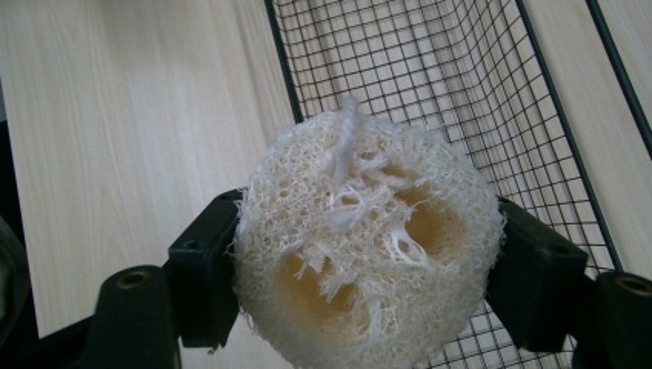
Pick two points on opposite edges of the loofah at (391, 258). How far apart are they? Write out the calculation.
Real span ≈ 5.1 cm
Opposite edges: (241, 202), (483, 293)
Apparent span = √((483 − 241)² + (293 − 202)²) = 259 px
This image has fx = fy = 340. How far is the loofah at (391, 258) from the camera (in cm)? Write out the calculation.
Distance from the camera = focal length × real span ÷ apparent span = 340 × 5.1 ÷ 259 = 6.7 cm
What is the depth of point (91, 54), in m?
0.288
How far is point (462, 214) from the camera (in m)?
0.062
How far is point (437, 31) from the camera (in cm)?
27.8
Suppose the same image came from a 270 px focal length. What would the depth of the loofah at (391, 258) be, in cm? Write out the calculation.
Distance from the camera = focal length × real span ÷ apparent span = 270 × 5.1 ÷ 259 = 5.3 cm
